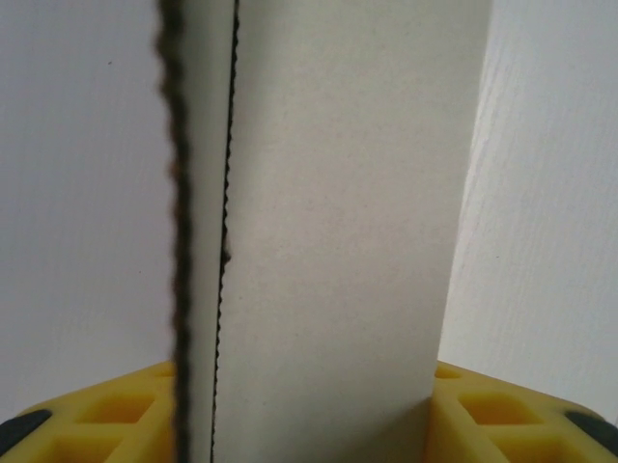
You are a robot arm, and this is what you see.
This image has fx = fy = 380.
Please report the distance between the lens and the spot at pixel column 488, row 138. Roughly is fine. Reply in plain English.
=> Around 17 cm.
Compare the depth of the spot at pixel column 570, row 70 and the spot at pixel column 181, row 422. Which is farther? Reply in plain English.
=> The spot at pixel column 570, row 70 lies farther out.
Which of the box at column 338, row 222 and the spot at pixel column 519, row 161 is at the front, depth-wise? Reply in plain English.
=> The box at column 338, row 222, it seems.
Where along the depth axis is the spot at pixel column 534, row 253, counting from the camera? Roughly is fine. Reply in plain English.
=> About 18 cm from the camera.
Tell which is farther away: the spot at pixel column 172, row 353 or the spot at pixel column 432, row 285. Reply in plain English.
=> The farther one is the spot at pixel column 172, row 353.
